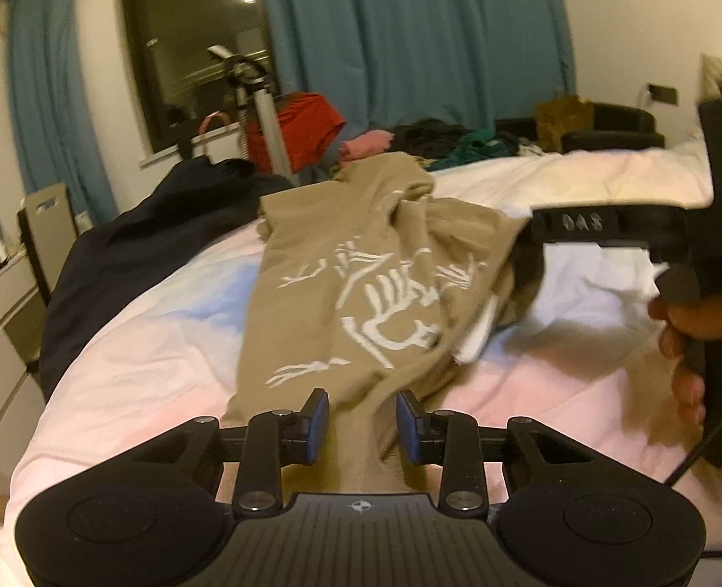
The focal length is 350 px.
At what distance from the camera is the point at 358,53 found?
4.184ft

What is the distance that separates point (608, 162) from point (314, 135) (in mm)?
938

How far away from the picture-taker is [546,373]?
20.1cm

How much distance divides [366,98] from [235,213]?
1.14 m

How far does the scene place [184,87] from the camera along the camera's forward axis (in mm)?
1380

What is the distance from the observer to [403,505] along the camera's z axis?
0.06m

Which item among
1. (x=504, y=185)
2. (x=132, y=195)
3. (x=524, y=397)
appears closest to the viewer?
(x=524, y=397)

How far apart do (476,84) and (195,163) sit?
152.8 cm

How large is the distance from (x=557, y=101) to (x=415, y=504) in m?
1.82

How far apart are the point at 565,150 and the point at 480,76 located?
67.4 cm

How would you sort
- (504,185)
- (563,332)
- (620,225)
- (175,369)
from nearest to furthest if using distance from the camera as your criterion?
(620,225), (563,332), (175,369), (504,185)

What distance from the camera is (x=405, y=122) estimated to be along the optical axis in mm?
1473

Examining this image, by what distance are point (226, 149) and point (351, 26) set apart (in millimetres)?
800

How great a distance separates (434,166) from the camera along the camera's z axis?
3.937 ft

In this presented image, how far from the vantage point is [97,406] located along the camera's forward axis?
244 millimetres

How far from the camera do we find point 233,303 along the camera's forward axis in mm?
355

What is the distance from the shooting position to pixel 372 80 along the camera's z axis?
135.1cm

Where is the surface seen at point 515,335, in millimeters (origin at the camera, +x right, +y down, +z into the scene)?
(111, 29, 236)

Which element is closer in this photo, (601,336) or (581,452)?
(581,452)

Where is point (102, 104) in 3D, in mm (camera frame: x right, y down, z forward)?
(-1250, -945, 1184)

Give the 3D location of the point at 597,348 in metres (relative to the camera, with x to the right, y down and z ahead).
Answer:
(0.167, 0.036, 0.206)

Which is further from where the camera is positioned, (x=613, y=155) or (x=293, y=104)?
(x=293, y=104)
